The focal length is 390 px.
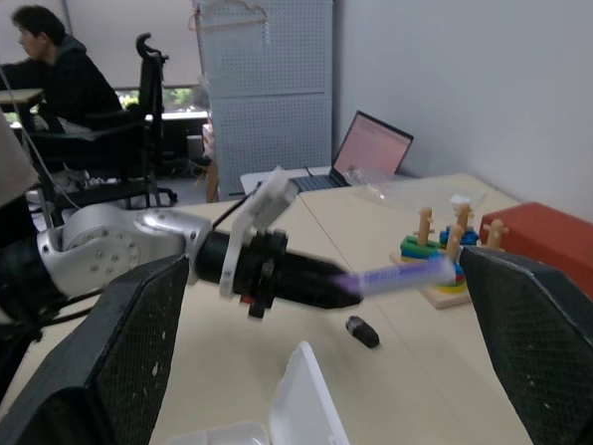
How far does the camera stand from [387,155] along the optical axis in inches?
40.56

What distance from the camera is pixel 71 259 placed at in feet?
0.918

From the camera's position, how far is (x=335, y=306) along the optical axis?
12.81 inches

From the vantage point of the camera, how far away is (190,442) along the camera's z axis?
0.313m

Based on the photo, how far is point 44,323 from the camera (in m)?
0.294

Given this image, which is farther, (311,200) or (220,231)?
(311,200)

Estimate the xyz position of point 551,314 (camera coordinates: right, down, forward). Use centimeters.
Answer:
(4.4, 1.6, 6.8)

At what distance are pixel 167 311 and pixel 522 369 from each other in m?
0.074

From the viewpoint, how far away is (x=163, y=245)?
12.08 inches

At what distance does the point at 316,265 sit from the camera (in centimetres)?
33.5

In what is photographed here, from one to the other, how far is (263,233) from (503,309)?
0.242m

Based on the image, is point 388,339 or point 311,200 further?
point 311,200

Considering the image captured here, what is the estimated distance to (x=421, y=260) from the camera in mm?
546

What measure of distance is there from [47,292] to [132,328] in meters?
0.265

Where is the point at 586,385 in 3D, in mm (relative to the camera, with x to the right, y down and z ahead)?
(45, 25, 61)

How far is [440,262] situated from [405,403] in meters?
0.135

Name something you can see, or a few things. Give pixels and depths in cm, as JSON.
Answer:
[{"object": "highlighter", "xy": [398, 277], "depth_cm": 32.5}]

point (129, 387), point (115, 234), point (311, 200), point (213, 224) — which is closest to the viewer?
point (129, 387)
